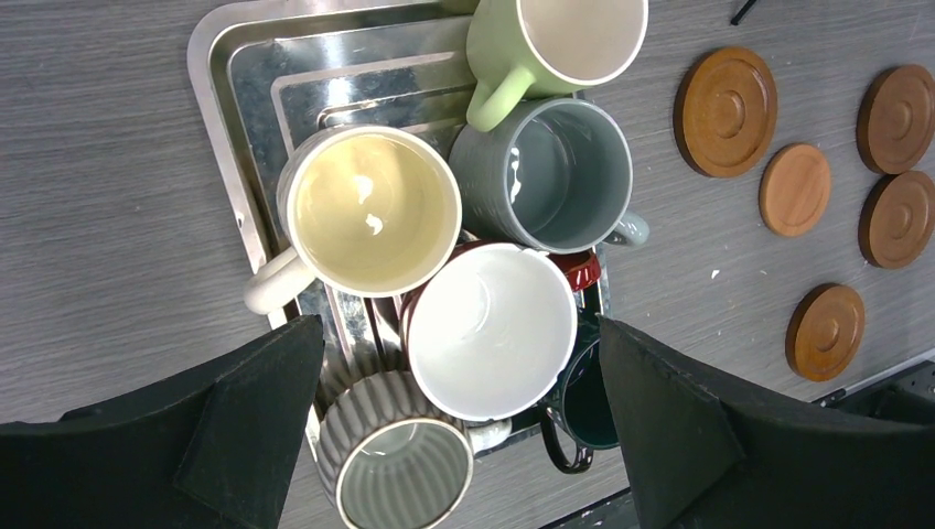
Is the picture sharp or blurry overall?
Mostly sharp
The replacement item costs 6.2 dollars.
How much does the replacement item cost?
6.2 dollars
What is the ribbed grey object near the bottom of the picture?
It is a mug with ridged sides.
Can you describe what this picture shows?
A gripper is held over a metal tray crowded with mugs of different colours, with round brown wooden discs lying nearby on a grey wood-grain surface.
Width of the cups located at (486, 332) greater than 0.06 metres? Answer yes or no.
Yes
